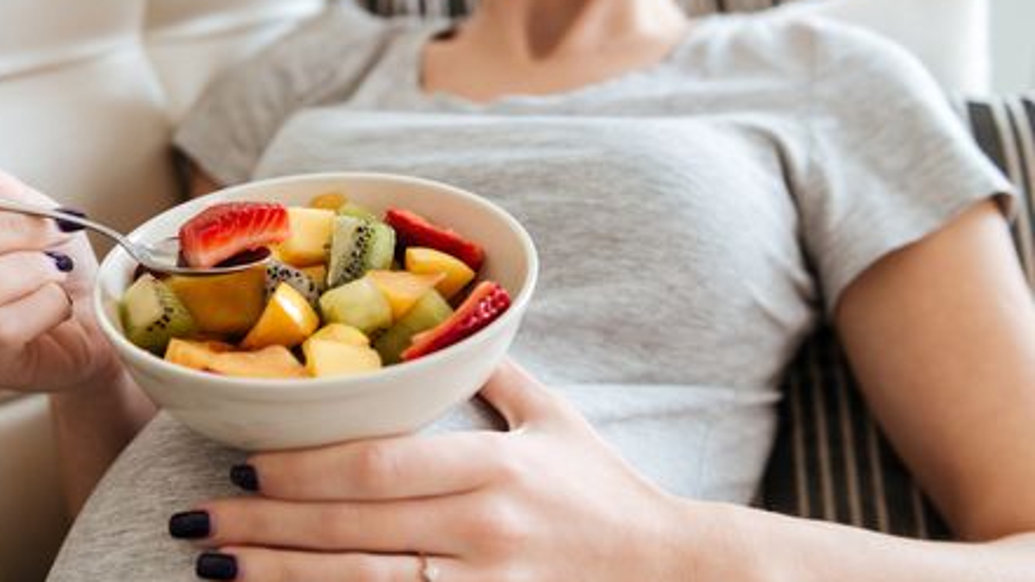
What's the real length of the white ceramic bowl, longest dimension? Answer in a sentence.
A ruler laid along the white ceramic bowl would read about 131 millimetres.
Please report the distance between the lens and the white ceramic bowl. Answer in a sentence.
Relative to the camera, the white ceramic bowl sits at a depth of 406 millimetres.
